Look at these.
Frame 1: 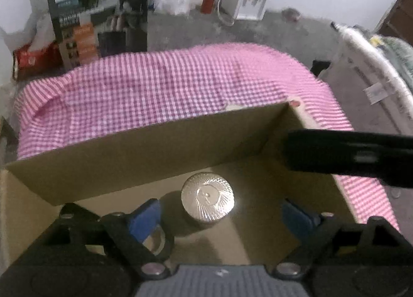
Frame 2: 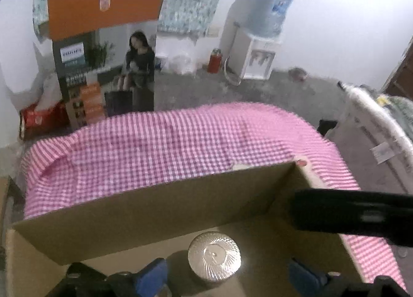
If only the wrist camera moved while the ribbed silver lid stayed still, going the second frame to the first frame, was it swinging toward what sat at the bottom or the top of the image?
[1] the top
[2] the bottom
2
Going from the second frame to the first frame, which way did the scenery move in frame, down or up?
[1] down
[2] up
2
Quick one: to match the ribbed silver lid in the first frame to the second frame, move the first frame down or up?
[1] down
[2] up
1
